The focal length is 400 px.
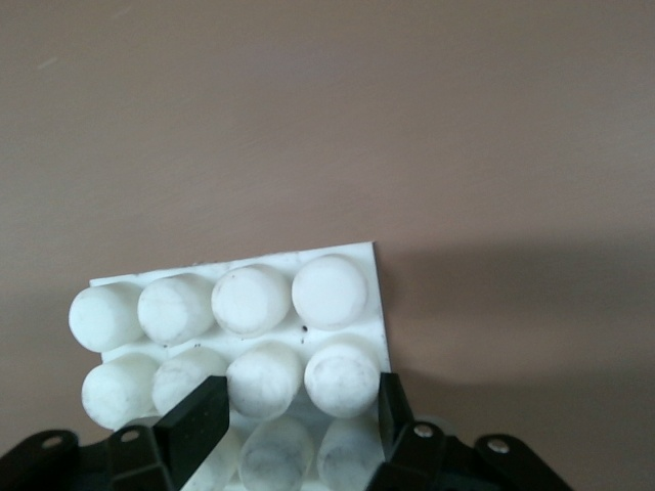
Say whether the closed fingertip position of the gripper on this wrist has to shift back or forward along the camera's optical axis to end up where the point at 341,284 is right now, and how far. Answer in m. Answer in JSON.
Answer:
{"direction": "back", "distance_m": 0.027}

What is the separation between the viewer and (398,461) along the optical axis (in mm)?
95

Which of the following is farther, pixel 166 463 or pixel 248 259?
pixel 248 259

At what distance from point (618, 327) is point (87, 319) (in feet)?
0.661

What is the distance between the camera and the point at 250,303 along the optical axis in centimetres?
14.3

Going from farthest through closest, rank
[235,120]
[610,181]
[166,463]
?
[235,120], [610,181], [166,463]

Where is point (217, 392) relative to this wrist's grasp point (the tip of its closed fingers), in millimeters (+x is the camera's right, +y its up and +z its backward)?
(-30, 7, 21)

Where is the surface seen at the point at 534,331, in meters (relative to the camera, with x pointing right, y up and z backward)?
(0.077, -0.032, -0.149)

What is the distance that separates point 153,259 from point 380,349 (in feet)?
0.350

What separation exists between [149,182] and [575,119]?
0.173 metres

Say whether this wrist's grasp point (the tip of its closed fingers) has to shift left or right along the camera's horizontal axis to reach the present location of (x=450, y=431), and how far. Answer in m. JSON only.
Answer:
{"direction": "right", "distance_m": 0.058}

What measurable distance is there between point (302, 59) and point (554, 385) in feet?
0.527

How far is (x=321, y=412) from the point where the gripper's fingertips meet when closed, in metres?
0.012

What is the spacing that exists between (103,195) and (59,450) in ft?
0.374

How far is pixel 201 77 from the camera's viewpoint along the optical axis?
16.9 cm

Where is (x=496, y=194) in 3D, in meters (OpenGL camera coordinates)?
(0.063, 0.020, -0.149)

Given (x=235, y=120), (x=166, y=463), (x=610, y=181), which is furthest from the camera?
(x=235, y=120)

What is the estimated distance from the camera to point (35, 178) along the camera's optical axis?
18.5 centimetres

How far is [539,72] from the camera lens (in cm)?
14.5

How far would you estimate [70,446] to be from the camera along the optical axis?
0.102 meters

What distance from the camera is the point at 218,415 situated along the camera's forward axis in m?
0.146

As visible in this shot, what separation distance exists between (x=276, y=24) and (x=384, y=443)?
0.543 ft

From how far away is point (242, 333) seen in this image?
14.6 centimetres

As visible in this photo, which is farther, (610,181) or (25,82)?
(25,82)

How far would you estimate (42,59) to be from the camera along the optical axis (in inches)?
7.17

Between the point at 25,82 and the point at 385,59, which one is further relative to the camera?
the point at 25,82

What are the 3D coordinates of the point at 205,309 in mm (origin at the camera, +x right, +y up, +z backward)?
(-49, -24, -154)
